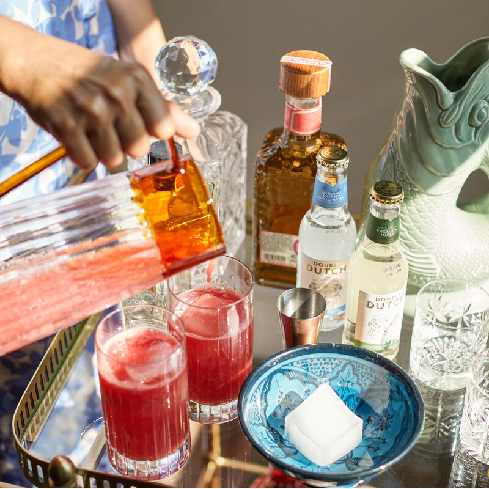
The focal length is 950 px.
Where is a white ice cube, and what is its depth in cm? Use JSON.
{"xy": [323, 427], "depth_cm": 74.2}
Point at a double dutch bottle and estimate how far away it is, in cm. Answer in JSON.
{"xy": [327, 236], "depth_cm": 84.1}
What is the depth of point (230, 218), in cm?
101.1
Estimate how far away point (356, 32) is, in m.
1.285
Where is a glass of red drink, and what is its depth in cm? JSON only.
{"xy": [144, 390], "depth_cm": 70.5}
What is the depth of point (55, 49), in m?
0.672
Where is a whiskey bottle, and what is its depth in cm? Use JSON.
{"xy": [290, 168], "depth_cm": 89.6}
